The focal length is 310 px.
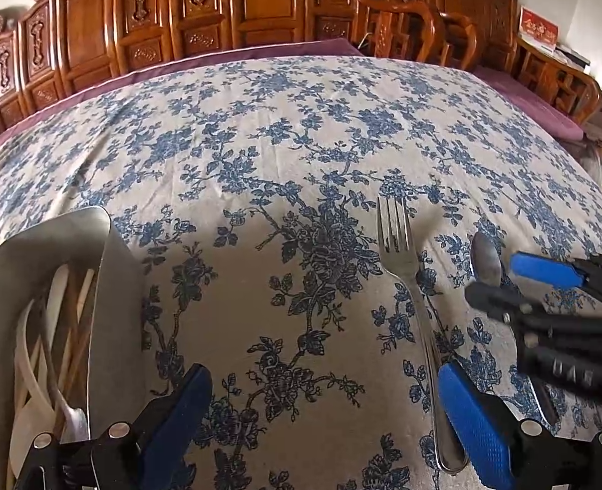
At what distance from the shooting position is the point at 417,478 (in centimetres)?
11.1

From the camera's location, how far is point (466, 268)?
19.5cm

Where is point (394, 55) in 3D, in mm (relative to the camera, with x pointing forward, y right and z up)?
(754, 257, 570)

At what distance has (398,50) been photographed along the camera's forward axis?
0.730 metres

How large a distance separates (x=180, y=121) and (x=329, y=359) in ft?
1.032

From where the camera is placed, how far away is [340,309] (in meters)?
0.175

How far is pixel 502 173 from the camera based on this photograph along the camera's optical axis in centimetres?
28.0

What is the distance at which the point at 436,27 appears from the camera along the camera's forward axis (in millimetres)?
526

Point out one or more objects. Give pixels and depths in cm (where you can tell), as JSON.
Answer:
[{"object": "steel utensil holder", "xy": [51, 252]}, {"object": "table", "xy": [276, 142], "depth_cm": 28.8}, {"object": "fork", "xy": [401, 261], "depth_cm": 19.8}]

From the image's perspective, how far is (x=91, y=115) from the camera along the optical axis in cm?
38.5

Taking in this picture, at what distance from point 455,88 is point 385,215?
0.407 metres

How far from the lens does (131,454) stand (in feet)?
0.190

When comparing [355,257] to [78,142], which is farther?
[78,142]

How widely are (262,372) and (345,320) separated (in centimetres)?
5.5

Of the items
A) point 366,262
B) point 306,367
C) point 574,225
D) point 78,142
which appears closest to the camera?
point 306,367

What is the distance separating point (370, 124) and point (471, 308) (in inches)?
9.07

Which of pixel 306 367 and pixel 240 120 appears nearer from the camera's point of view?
pixel 306 367

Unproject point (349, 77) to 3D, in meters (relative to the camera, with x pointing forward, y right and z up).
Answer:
(0.422, 0.068, 0.261)
